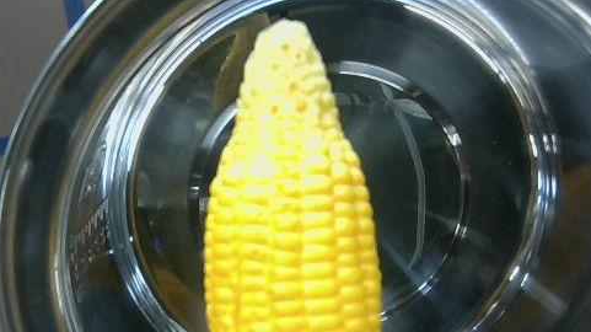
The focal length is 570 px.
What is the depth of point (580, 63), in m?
0.199
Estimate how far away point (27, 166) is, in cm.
17.2
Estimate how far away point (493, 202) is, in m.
0.268
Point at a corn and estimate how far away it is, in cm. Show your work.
Pixel: (296, 267)
Edge pixels: (204, 257), (377, 253)
Size in pixels = √((377 - 204)² + (257 - 253)²) = 173 px
Real size ≈ 4.1 cm
Distance = focal length × real size / size in pixels = 570 × 4.1 / 173 = 13.5 cm
